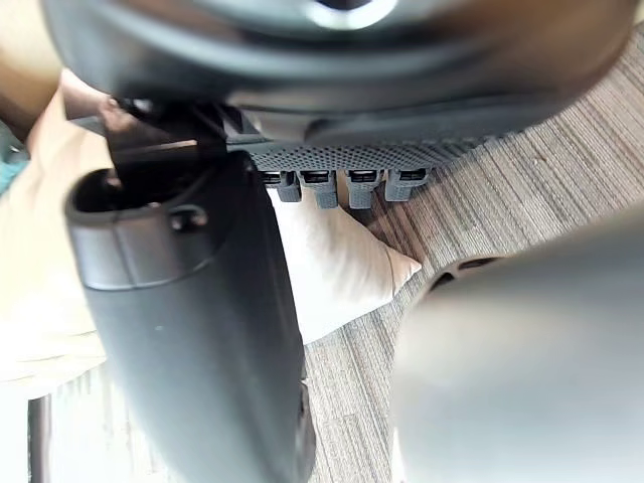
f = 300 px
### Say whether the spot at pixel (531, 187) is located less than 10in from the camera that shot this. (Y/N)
N.

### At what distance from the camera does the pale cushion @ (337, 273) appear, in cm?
43.9cm.

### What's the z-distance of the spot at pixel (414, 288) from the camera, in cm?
56.7cm.

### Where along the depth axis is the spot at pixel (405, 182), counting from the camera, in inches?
4.4in.

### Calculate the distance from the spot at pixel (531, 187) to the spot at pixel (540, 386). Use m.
0.527m.

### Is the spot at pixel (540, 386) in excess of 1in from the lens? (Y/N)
Y.

